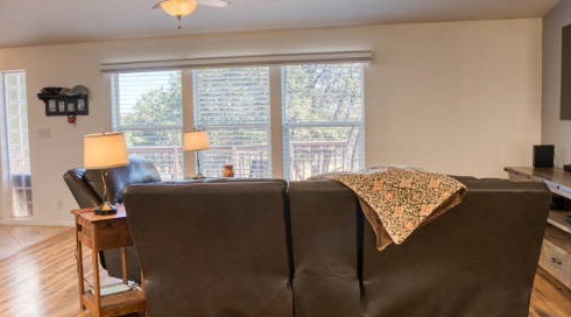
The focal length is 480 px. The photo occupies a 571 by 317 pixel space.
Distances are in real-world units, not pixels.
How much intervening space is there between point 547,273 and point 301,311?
2.46 metres

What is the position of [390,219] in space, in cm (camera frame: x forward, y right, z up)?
(202, 42, -25)

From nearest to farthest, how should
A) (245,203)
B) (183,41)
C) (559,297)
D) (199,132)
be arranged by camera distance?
1. (245,203)
2. (559,297)
3. (199,132)
4. (183,41)

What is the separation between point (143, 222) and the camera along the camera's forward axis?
221cm

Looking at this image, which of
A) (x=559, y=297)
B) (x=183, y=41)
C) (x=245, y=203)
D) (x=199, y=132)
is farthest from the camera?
(x=183, y=41)

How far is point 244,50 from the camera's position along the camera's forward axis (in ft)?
17.6

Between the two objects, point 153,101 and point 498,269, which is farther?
point 153,101

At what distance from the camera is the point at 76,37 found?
17.4 feet

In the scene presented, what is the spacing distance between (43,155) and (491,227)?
17.1 ft

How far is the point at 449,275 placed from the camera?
220cm

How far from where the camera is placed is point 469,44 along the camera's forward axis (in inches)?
203

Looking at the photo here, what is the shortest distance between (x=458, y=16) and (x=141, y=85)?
137 inches

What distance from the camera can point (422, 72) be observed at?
5220 mm

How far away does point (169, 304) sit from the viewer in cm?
237

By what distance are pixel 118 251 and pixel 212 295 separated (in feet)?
4.02

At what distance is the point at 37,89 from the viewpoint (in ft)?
18.3

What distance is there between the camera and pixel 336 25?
5.20m

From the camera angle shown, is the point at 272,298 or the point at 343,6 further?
the point at 343,6

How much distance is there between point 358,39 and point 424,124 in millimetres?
1146

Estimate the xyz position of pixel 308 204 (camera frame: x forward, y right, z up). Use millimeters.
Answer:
(2123, 92, -202)

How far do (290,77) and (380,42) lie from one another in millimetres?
1009

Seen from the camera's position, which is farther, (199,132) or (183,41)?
(183,41)

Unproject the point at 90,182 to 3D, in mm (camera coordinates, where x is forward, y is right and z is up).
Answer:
(3013, -1275, -156)
